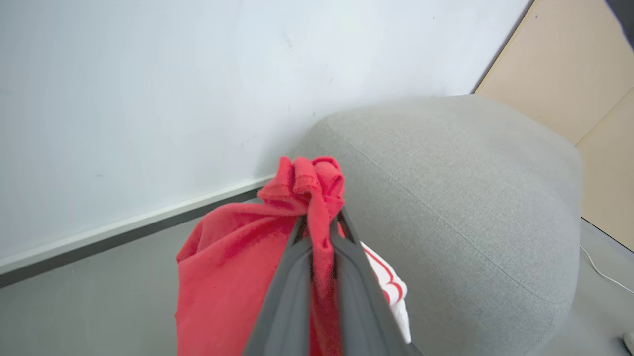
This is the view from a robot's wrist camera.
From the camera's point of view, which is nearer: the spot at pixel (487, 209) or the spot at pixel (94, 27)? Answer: the spot at pixel (94, 27)
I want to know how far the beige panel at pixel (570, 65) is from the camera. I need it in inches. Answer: around 39.8 inches
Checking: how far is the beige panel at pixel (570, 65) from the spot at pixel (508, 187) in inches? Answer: around 44.3 inches
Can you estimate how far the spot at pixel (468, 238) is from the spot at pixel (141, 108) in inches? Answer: around 21.9 inches
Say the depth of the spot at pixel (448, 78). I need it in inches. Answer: around 43.1 inches
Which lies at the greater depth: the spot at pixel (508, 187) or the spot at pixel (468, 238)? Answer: the spot at pixel (508, 187)
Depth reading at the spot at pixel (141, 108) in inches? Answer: around 15.2 inches
